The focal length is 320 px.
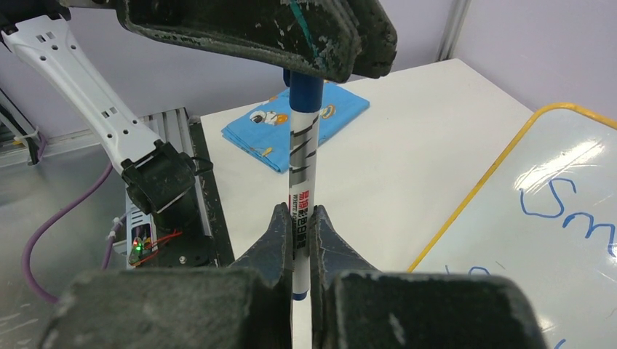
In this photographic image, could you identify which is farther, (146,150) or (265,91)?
(265,91)

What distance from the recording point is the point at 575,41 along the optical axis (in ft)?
1.96

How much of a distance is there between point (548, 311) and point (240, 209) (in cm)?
42.6

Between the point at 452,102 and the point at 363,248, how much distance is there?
0.45 metres

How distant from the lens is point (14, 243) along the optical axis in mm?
495

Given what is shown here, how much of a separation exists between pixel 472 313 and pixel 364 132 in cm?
64.1

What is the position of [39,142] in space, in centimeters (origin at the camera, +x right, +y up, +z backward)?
(-53.3, 6.7, -62.1)

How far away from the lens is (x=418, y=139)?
0.64m

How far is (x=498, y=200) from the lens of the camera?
0.34m

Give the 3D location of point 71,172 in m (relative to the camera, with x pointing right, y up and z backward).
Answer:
(-0.449, 0.006, -0.595)

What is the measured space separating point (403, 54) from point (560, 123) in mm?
624

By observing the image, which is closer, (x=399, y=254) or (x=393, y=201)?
(x=399, y=254)

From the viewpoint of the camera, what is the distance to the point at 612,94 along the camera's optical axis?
1.854 feet

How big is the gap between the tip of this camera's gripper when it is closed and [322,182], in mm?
421

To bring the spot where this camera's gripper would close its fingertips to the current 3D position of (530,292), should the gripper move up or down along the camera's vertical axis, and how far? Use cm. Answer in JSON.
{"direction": "down", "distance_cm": 10.4}

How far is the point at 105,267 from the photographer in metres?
0.47

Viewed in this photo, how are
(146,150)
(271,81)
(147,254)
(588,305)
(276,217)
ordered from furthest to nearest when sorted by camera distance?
(271,81)
(147,254)
(146,150)
(588,305)
(276,217)

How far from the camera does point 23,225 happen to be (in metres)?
0.52

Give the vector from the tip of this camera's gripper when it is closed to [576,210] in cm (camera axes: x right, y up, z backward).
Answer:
(26.0, -1.7, -14.9)

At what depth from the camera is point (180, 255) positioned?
0.46 metres

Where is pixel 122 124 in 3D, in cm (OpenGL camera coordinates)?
(-23.1, 6.4, -39.1)

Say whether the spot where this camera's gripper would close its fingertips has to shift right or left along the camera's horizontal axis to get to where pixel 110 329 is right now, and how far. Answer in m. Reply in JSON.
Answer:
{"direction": "left", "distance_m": 0.017}

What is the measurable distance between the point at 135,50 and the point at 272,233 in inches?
25.50

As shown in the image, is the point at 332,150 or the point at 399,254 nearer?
the point at 399,254

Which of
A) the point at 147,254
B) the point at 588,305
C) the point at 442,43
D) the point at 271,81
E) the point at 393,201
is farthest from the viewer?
the point at 442,43

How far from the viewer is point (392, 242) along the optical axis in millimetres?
484

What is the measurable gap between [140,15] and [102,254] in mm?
498
